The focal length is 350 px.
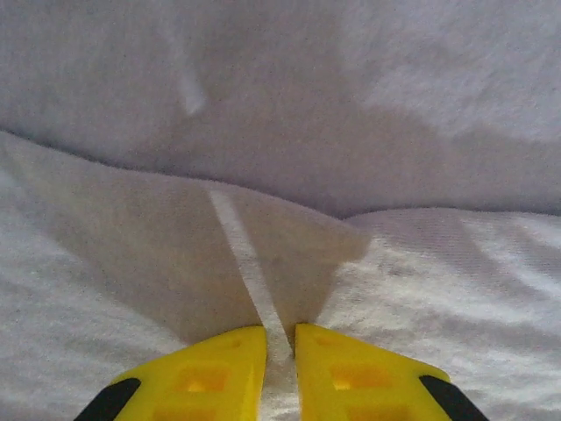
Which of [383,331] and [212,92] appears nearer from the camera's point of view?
[212,92]

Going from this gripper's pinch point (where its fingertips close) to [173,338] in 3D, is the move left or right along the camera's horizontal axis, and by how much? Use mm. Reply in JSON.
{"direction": "left", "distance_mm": 27}

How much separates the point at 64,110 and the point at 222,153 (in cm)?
3.0

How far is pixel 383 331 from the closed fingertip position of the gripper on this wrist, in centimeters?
2.9

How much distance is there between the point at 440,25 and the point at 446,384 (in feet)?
0.216

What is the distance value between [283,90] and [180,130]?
0.022 metres

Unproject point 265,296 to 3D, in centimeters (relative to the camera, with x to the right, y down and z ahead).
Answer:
(-0.3, 2.1, 8.5)

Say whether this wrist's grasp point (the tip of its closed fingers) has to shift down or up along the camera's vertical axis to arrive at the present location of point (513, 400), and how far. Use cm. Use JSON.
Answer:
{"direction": "down", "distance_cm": 2.6}

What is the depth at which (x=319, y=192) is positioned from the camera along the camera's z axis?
0.076m

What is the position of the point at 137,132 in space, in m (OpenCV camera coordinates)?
(-0.027, -0.015, 0.067)

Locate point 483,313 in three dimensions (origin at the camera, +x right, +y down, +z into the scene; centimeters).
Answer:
(5.7, 2.8, 9.4)

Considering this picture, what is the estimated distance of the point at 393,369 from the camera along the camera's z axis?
0.066 metres

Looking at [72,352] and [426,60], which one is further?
[72,352]

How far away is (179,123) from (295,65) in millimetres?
25

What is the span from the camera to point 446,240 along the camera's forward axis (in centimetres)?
8.3

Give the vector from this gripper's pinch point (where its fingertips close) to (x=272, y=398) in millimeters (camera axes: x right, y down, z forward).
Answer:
(-2, 19, 6)

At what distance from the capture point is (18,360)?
0.086m

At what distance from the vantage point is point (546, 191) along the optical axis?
8.1cm

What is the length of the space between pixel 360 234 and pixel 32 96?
71mm

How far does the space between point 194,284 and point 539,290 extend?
92mm

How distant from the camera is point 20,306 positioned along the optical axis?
80 mm

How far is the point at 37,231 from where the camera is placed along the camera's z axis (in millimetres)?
73

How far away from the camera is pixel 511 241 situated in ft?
0.279

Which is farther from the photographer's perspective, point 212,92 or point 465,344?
point 465,344

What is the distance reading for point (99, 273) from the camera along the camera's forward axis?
3.09 inches
